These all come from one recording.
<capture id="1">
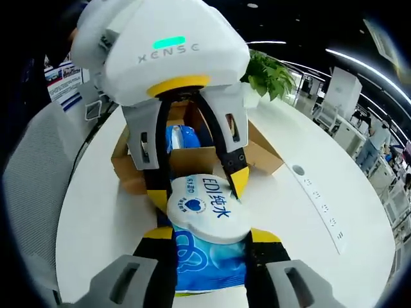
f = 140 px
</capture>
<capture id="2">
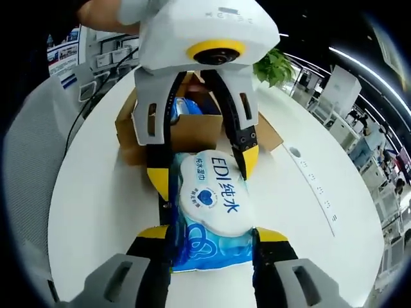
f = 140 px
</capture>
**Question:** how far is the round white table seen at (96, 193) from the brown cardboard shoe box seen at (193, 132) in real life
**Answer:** around 18.6 cm

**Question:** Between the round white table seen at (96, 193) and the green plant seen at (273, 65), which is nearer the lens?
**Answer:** the round white table

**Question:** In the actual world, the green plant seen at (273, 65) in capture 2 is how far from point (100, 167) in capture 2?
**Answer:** around 67.2 cm

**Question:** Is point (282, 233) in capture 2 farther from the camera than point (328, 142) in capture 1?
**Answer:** no

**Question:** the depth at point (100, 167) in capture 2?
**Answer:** around 18.5 cm

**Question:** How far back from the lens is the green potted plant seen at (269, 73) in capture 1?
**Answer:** around 40.8 cm

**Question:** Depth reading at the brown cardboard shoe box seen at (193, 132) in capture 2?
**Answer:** around 19.0 cm

